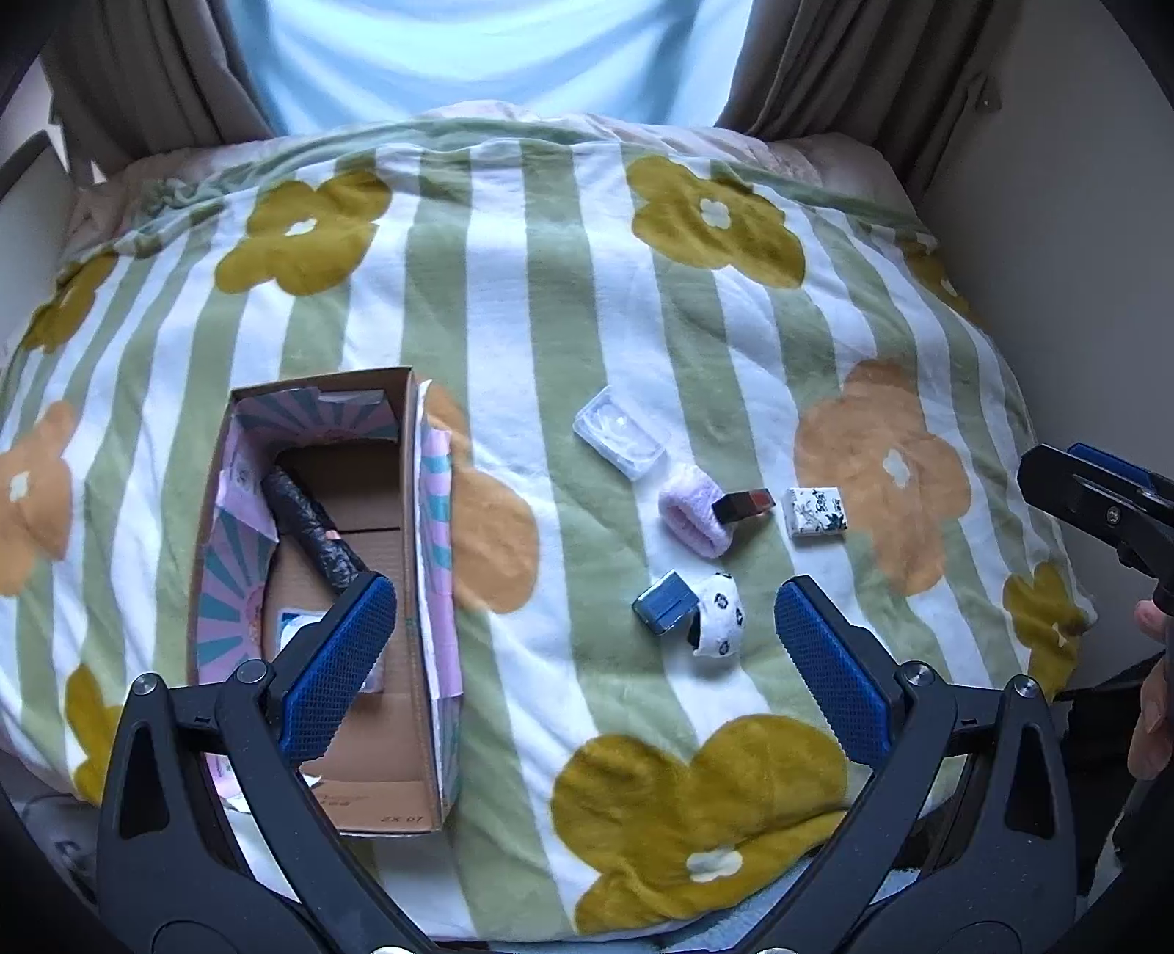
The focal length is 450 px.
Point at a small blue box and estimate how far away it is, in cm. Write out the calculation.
Position in the image: (665, 600)
Edge pixels: (645, 623), (688, 586)
Size in pixels = √((688 - 645)² + (623 - 586)²) = 57 px
Actual size ≈ 4.2 cm
Distance from the camera = focal length · actual size / size in pixels = 450 · 4.2 / 57 = 33.2 cm
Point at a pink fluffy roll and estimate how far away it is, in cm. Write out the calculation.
Position in the image: (690, 511)
Edge pixels: (674, 535), (721, 489)
Size in pixels = √((721 - 674)² + (535 - 489)²) = 66 px
Actual size ≈ 5.6 cm
Distance from the camera = focal length · actual size / size in pixels = 450 · 5.6 / 66 = 38.2 cm
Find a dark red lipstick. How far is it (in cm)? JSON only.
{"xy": [745, 503], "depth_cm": 35.8}
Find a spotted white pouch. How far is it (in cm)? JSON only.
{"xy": [720, 613], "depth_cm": 32.3}
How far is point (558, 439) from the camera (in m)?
0.402
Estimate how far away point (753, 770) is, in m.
0.288
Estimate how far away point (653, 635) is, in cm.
33.9
